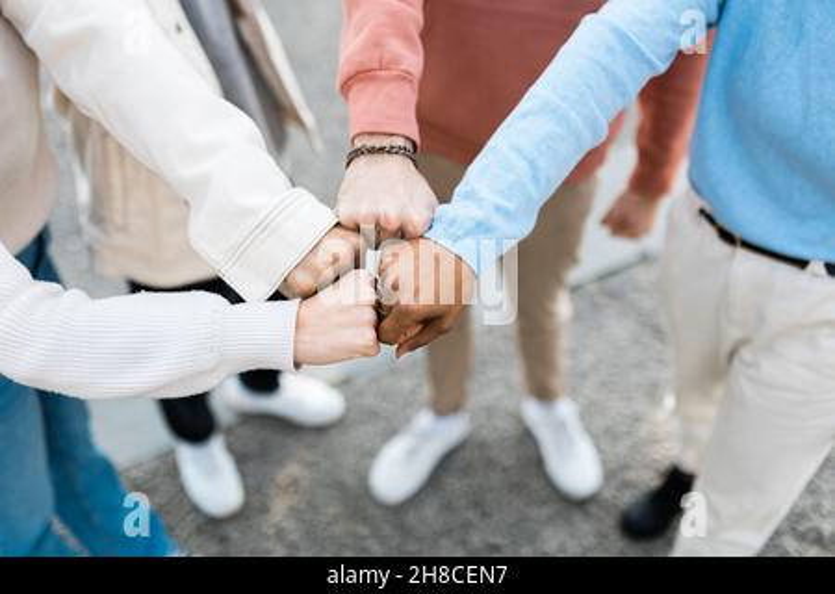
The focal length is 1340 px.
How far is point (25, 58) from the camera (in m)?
1.590
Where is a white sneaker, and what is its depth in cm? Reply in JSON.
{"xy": [288, 400], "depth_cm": 235.2}
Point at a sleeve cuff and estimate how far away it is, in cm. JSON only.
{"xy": [279, 245], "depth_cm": 148.2}
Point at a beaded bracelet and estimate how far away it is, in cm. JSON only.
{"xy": [381, 151], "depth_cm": 156.1}
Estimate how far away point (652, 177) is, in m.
1.997
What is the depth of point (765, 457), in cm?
177.9
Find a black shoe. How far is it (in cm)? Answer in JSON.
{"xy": [657, 507], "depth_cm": 217.1}
